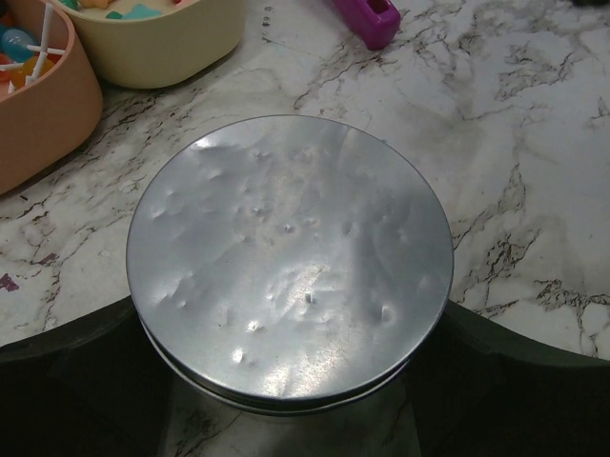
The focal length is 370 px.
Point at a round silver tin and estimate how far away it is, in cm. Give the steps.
Pixel: (287, 258)
Endpoints: (127, 260), (452, 260)
Span in pixels = 452 - 127 = 325 px
Physical span ~ 7.8 cm
Depth = focal length * physical span / span in pixels = 370 * 7.8 / 325 = 8.9 cm
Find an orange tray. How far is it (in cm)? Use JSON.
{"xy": [38, 106], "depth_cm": 14.7}
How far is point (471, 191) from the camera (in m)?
0.192
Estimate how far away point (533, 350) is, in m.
0.073
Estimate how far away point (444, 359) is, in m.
0.092
